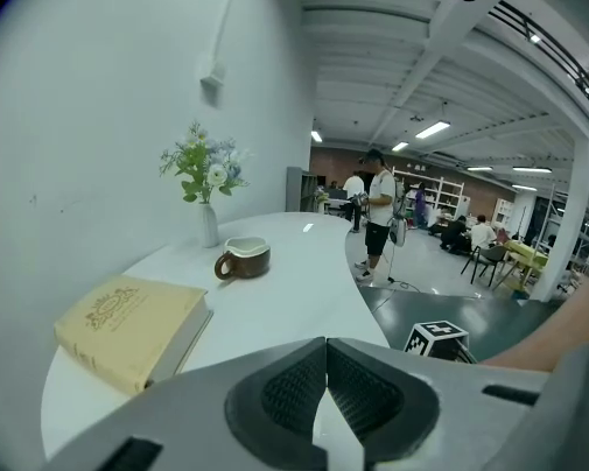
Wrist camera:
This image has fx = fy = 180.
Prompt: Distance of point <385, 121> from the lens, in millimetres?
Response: It's roughly 3076 millimetres from the lens.

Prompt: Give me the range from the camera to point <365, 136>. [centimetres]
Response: Somewhere near 445.0 centimetres.

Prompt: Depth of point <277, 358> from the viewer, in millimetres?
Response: Estimated at 72 millimetres.

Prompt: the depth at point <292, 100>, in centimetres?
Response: It's roughly 132.3 centimetres from the lens.

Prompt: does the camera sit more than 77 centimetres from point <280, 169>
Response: yes

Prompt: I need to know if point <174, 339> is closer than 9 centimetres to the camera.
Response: no

